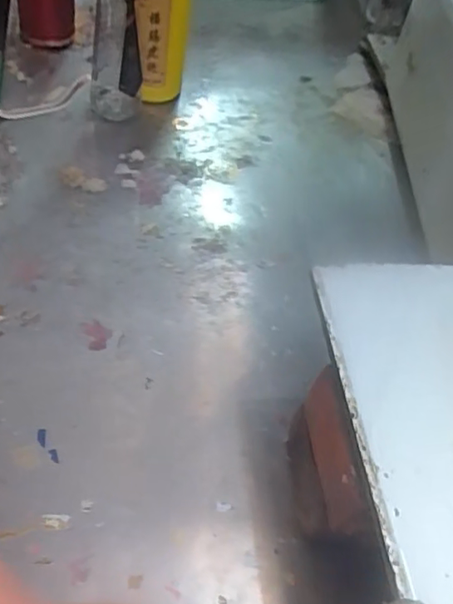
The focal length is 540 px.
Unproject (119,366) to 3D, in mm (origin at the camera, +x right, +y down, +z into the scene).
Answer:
(-106, 66, 519)

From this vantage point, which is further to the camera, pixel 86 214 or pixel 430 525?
pixel 86 214

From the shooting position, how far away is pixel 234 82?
89.8 centimetres

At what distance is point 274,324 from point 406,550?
309 mm

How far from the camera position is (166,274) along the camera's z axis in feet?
2.02

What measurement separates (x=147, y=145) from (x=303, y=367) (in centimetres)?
38.3

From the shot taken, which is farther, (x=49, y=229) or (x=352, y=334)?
(x=49, y=229)

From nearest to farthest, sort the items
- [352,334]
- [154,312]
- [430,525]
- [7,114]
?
1. [430,525]
2. [352,334]
3. [154,312]
4. [7,114]

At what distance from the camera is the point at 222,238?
0.67 meters

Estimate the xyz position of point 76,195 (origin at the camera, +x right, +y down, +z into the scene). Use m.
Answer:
(-0.183, -0.116, 0.673)

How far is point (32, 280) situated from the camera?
1.879 ft

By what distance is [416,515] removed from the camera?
0.33m

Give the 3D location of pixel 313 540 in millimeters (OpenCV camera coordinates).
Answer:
(72, 198, 428)

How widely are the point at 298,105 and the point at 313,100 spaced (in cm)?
3.0

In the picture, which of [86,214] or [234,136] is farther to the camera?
[234,136]

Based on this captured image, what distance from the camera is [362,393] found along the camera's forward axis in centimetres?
39.4

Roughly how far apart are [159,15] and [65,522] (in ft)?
1.94

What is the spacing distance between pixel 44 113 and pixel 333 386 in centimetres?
55.9

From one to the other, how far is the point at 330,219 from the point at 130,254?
0.24 m

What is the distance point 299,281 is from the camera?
63.9cm

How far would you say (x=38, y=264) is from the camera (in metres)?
0.59

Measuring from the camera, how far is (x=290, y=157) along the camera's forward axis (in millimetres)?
805

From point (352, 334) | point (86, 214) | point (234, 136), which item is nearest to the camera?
point (352, 334)
